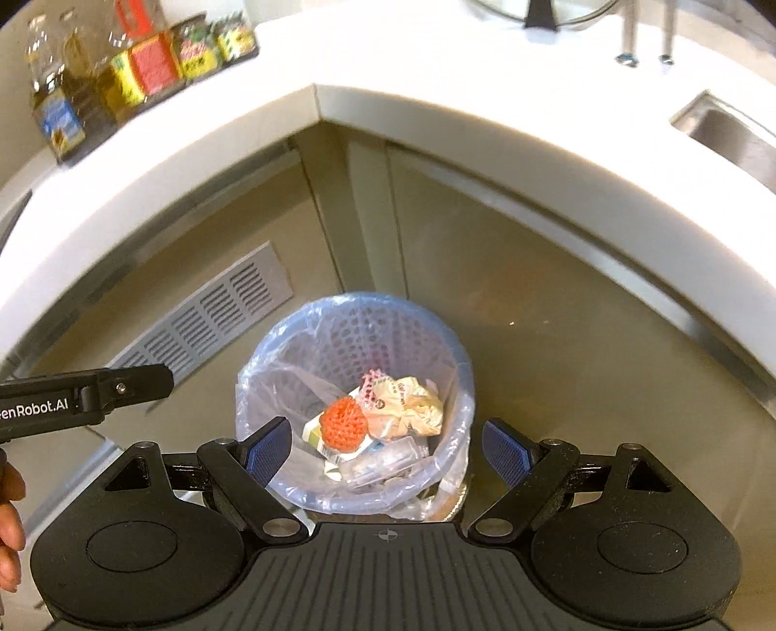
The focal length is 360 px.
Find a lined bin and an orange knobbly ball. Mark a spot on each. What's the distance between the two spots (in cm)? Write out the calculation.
Lined bin: pixel (451, 349), depth ~ 36.4 cm
Orange knobbly ball: pixel (343, 423), depth ~ 40.3 cm
Gap in the image plane ~ 14.2 cm
Depth gap = 40.3 - 36.4 = 3.9 cm
Straight-line distance = sqrt(gap in the image plane**2 + depth gap**2) = sqrt(14.2**2 + 3.9**2) = 14.7 cm
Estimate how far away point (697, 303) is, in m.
0.117
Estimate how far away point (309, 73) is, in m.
0.269
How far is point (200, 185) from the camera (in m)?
0.236
